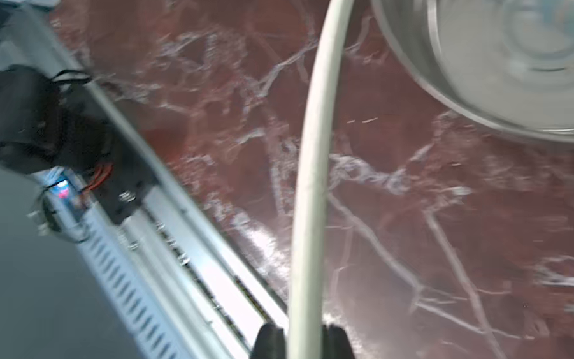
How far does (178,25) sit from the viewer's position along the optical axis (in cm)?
52.6

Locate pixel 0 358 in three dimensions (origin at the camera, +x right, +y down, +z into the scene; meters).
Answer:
(-0.325, 0.184, 0.546)

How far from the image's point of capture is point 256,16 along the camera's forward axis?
0.479 metres

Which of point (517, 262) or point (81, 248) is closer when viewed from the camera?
point (517, 262)

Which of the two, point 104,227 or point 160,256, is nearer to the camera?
point 160,256

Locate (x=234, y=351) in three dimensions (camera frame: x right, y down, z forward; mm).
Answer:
(-47, 143, 430)

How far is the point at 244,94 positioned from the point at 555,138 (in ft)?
1.012

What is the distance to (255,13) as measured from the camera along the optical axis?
480 millimetres

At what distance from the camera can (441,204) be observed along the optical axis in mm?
370

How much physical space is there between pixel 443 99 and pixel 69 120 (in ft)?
1.270

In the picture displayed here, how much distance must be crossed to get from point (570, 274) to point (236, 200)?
297 millimetres

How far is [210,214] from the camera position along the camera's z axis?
465 millimetres

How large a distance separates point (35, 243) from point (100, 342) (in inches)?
6.04

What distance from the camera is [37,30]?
639mm

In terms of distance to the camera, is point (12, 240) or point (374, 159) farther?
point (12, 240)

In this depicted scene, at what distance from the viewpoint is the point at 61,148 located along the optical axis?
45.2cm

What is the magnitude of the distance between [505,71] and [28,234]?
0.570 meters

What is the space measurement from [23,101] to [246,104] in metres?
0.211

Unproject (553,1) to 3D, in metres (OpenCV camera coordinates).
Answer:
(0.235, -0.145, 0.347)

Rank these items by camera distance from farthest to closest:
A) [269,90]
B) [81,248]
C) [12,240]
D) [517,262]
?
[12,240] > [81,248] > [269,90] > [517,262]

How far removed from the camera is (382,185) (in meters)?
0.393

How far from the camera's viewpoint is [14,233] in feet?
1.886

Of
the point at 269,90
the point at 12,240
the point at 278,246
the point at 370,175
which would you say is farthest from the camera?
the point at 12,240
